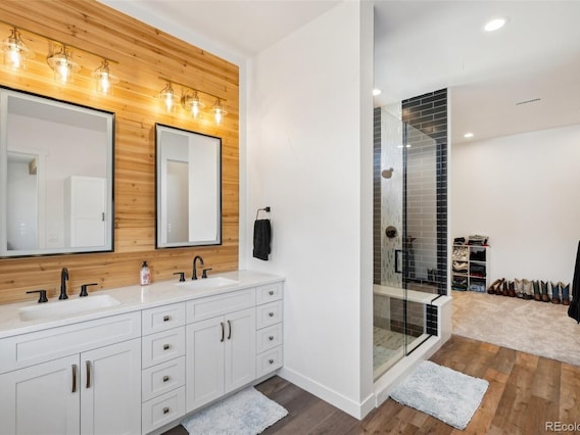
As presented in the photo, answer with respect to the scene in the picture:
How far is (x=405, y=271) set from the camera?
331 cm

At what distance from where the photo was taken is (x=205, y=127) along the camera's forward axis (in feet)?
8.95

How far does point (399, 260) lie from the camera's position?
320 centimetres

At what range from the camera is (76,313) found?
1617mm

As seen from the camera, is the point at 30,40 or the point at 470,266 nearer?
the point at 30,40

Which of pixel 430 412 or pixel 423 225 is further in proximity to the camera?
pixel 423 225

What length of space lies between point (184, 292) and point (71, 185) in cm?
103

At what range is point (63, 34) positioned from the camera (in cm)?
200

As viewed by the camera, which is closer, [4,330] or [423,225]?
[4,330]

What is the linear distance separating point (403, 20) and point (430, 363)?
3.01 meters

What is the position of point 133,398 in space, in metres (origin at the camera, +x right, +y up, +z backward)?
(-0.92, -1.06, -1.76)

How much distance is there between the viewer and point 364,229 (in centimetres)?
215

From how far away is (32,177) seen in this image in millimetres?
1847

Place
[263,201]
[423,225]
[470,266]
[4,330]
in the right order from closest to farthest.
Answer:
[4,330] < [263,201] < [423,225] < [470,266]

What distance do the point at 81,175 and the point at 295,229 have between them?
1.61m

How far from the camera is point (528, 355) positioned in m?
3.10

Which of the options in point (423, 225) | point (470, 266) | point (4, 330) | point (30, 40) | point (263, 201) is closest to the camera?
point (4, 330)

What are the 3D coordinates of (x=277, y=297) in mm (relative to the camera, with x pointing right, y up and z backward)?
(-112, -692, -2617)

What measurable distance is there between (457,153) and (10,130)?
695cm

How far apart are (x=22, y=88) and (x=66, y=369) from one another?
167 cm

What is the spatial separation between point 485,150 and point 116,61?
6.35 m

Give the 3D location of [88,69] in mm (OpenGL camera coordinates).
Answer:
(-1406, 1027, -2091)

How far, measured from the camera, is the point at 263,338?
2.49 metres
